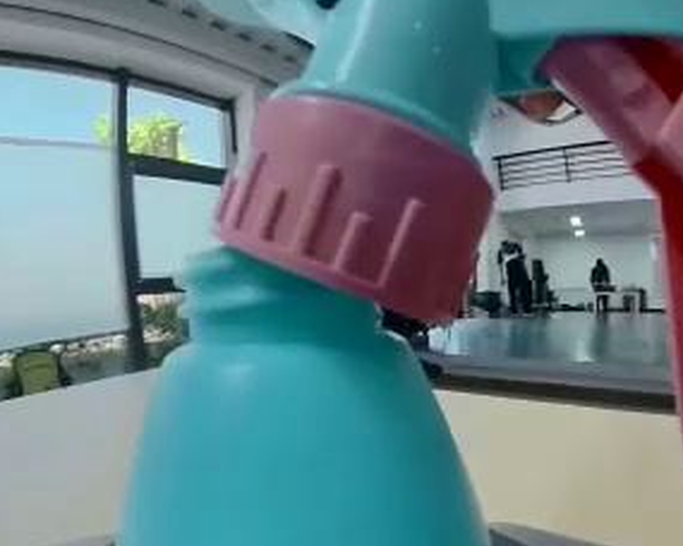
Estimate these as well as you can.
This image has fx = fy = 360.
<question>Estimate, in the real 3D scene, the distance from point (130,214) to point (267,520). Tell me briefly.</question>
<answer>Estimated: 269cm.</answer>
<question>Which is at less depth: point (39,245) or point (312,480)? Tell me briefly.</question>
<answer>point (312,480)</answer>
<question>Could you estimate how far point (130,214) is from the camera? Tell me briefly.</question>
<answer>Depth: 229cm.</answer>
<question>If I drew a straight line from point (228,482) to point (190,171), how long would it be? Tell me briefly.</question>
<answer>Just about 299cm.</answer>
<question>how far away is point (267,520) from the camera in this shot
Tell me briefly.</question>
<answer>The depth is 5cm.</answer>
